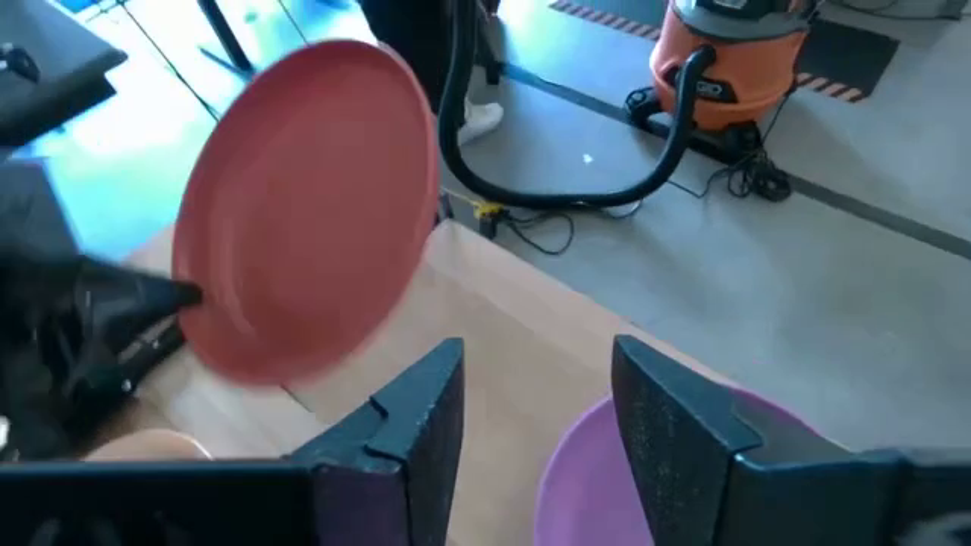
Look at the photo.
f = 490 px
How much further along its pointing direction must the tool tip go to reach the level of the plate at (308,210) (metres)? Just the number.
0.185
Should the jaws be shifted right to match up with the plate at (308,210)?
No.
